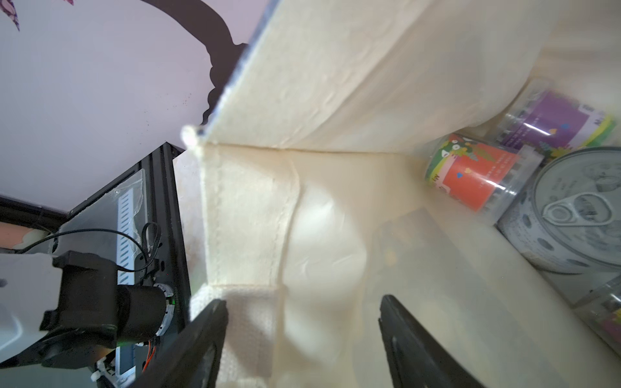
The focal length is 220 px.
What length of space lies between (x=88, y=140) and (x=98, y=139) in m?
0.015

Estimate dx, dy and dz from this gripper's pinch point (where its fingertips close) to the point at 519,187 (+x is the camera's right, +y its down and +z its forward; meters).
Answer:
(0.163, -0.052, 0.069)

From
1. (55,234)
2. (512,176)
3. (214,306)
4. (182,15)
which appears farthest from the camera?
(55,234)

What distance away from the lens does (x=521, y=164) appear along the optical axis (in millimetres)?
165

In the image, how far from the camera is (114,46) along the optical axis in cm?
33.9

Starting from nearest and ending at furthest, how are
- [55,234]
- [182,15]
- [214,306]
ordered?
[214,306]
[182,15]
[55,234]

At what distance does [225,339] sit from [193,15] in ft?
1.431

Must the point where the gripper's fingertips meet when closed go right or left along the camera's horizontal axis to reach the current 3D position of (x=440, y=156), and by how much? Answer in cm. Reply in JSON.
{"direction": "right", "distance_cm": 12.3}

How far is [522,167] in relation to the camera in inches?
6.45

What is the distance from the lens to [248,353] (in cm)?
9.6

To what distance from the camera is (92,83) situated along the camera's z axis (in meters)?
0.360

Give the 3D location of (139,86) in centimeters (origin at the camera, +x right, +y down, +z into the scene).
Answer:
(-29.7, -17.3, 39.2)

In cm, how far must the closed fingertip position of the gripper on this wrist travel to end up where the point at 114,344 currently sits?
23.5

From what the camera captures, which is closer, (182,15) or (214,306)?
(214,306)

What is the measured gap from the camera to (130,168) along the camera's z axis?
0.487 metres

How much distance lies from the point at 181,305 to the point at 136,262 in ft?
0.403

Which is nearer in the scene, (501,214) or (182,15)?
(501,214)

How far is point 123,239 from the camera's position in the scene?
0.395 meters

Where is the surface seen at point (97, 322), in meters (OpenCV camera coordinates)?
(-0.183, 0.110, 0.192)

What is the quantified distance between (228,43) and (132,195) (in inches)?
13.30

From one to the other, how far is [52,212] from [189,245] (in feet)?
1.320

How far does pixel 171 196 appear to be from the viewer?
404 mm

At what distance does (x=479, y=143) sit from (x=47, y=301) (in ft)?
1.222

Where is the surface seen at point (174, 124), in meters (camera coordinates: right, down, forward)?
(-0.280, -0.130, 0.469)

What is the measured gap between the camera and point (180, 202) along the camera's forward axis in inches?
15.41

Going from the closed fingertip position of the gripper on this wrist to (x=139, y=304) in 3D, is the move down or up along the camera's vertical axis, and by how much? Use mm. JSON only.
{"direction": "down", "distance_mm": 71}

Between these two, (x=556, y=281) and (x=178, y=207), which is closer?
(x=556, y=281)
